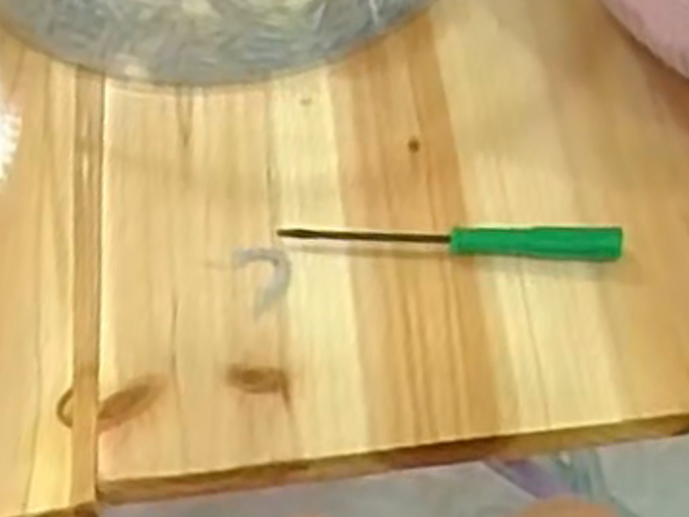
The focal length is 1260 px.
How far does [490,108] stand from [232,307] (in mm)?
103

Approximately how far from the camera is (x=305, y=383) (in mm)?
348

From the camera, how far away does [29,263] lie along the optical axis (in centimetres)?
37.9

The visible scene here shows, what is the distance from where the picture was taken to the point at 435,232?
370 millimetres

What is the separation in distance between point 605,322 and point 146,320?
0.426 feet

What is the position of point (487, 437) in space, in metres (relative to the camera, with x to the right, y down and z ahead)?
(0.038, 0.048, 0.337)

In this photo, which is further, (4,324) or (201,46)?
(201,46)

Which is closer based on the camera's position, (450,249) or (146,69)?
(450,249)

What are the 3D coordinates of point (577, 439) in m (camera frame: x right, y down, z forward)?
(0.062, 0.049, 0.336)

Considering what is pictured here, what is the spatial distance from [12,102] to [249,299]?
4.30 inches

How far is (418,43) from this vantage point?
409 mm

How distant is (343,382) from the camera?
1.139 ft

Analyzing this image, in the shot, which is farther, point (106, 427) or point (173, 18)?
point (173, 18)

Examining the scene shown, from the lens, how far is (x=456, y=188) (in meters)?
0.378

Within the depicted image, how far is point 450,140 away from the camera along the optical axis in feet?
1.271

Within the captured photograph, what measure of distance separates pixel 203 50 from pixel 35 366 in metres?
0.117

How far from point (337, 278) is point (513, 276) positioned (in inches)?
2.00

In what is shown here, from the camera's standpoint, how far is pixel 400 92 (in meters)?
0.399

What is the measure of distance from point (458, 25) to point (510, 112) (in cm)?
4.0

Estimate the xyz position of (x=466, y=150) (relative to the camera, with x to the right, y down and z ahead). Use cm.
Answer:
(3.7, -3.3, 38.5)

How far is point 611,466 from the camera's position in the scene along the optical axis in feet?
3.744
